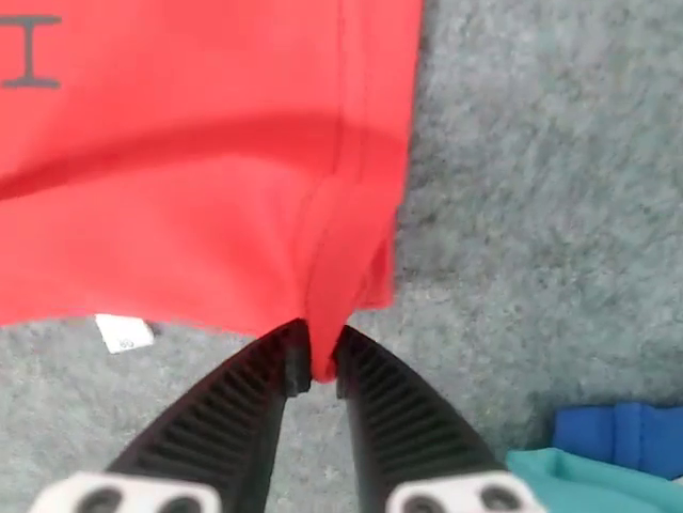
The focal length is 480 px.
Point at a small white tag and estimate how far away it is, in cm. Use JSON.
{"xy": [123, 335], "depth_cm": 15.2}
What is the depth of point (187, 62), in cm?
11.2
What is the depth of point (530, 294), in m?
0.14
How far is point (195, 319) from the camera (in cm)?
14.0
